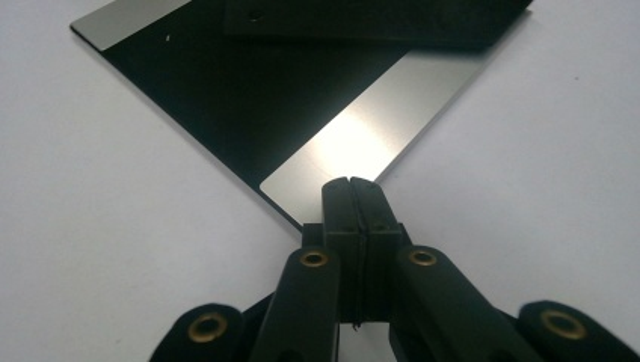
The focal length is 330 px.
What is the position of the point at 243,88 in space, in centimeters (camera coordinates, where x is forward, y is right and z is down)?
(14.0, -3.2, -4.0)

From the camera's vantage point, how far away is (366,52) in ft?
0.496

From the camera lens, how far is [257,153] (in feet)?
0.412

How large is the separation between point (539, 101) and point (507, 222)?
0.205 feet

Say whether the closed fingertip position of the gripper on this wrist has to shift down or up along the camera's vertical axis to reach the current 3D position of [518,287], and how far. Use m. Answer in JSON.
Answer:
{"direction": "down", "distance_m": 0.028}

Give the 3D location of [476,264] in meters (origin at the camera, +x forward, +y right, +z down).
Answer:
(0.108, 0.052, 0.028)

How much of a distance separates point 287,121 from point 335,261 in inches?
3.08

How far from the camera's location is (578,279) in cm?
10.6

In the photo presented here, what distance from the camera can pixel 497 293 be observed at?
10.4cm

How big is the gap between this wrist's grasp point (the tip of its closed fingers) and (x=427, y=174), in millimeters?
35

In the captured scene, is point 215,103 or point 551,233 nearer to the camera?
point 551,233

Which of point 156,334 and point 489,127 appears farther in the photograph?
point 489,127

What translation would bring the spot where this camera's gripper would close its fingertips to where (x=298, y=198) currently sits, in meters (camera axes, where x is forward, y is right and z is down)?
(0.005, -0.016, 0.000)

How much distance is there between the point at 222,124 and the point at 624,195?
154 millimetres

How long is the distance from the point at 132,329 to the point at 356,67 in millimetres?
130

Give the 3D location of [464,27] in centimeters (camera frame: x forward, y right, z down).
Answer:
(15.4, 6.8, -7.2)

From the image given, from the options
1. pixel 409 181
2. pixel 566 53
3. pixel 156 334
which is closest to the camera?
pixel 156 334

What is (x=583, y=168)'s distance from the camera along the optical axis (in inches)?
4.94

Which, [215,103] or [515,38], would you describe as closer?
[215,103]

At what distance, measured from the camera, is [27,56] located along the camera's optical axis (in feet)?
0.489

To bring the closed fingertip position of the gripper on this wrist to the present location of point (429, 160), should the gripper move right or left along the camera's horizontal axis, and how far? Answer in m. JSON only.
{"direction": "right", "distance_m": 0.033}

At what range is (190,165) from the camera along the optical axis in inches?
4.87

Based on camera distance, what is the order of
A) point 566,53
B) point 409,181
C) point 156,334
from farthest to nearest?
1. point 566,53
2. point 409,181
3. point 156,334

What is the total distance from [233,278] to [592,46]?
19.4cm

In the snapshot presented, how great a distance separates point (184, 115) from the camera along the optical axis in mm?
133

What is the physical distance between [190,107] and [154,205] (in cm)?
4.4

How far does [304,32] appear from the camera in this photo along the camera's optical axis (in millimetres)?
152
